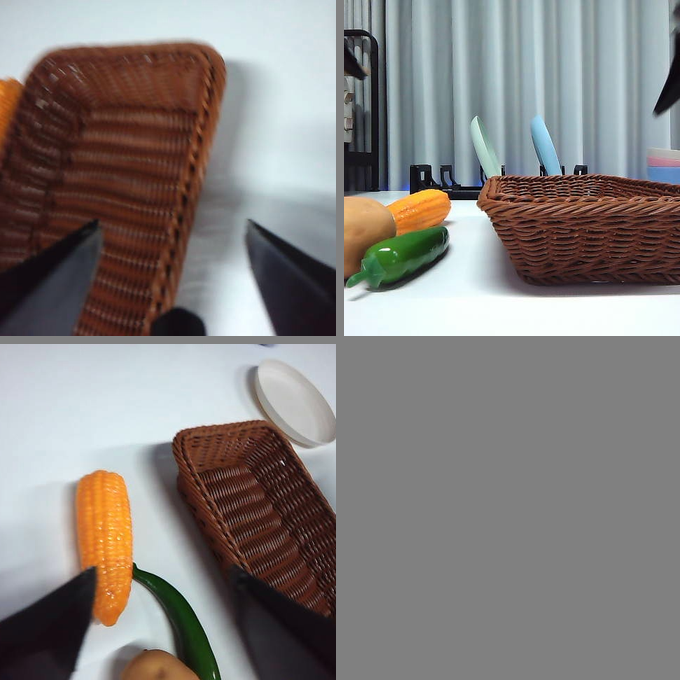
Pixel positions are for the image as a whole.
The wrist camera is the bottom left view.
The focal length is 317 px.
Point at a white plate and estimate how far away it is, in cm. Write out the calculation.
Pixel: (295, 402)
Edge pixels: (254, 370), (333, 440)
Size in the image = sqrt((333 - 254)**2 + (440 - 370)**2) = 106 px
Physical size ~ 20.1 cm
Depth = focal length * physical size / size in the image = 317 * 20.1 / 106 = 60.1 cm
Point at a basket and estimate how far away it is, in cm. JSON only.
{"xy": [277, 519], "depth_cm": 41.5}
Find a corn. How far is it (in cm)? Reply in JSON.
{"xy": [104, 543], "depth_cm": 25.3}
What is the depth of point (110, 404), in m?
0.406
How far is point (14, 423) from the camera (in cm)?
33.1
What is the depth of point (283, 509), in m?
0.414
